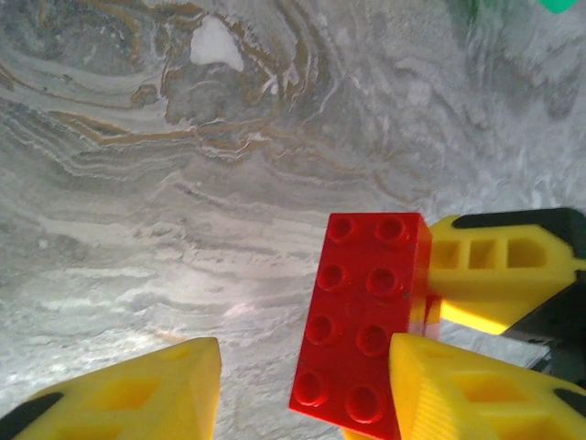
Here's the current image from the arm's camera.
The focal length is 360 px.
the spot at column 404, row 244 camera distance ... 10.7 cm
viewer distance to the red brick located at column 362, row 322 ... 10.2 cm
the spot at column 57, row 281 z distance from camera ... 11.2 cm
more distant of the spot at column 211, row 359 / the spot at column 485, row 289 ... the spot at column 485, row 289
camera depth of the spot at column 402, row 65 ... 20.2 cm
farthest of the spot at column 478, row 99 and the spot at column 39, row 415 ... the spot at column 478, row 99
